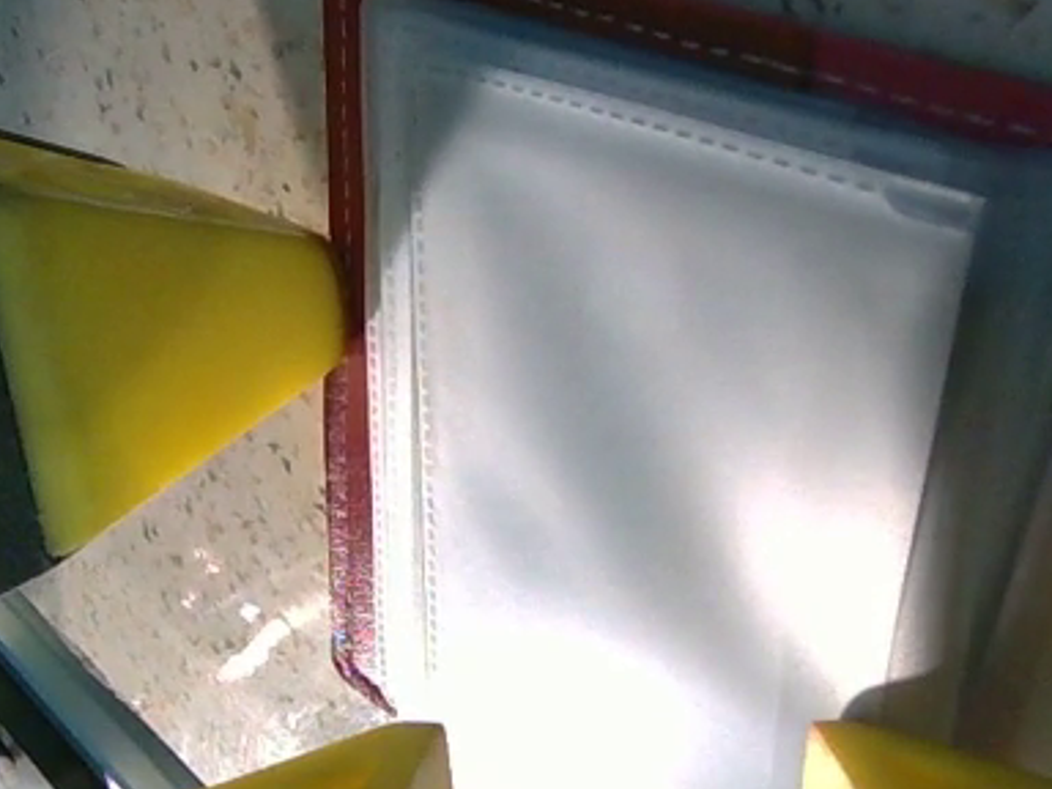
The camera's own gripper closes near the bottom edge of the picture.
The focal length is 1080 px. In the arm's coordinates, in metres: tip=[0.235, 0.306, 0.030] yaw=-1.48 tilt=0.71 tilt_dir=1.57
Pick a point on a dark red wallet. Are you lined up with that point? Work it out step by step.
Dark red wallet: at (828, 69)
Where the gripper would land if lowered vertically: (719, 698)
Offset right in the picture ≈ 0.004 m
Offset up in the picture ≈ 0.058 m
Picture right, in the arm's axes = (cos(yaw), sin(yaw)) = (cos(-1.48), sin(-1.48)) = (0.091, -0.996)
Picture up, in the arm's axes = (-sin(yaw), cos(yaw)) = (0.996, 0.091)
Move = offset right × picture right + offset up × picture up = 0.004 × (0.091, -0.996) + 0.058 × (0.996, 0.091) = (0.058, 0.001) m
Target = tip + move = (0.235, 0.306) + (0.058, 0.001) = (0.293, 0.307) m
Length of the move = √(0.058² + 0.001²) = 0.058 m
Lined up (within 0.02 m)? 0.058 ≥ 0.02, so no
